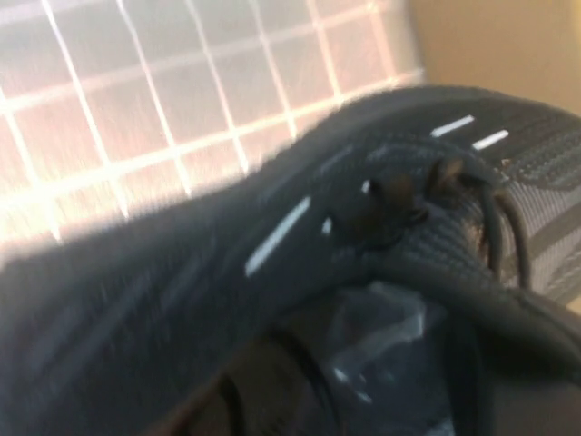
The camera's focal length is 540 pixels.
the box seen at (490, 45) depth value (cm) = 32.4
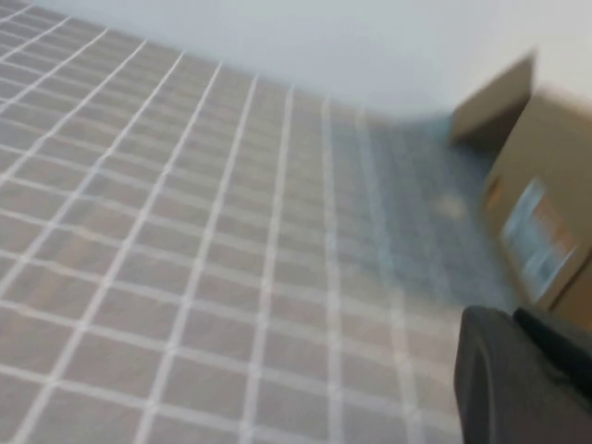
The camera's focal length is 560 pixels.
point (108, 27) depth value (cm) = 72.1
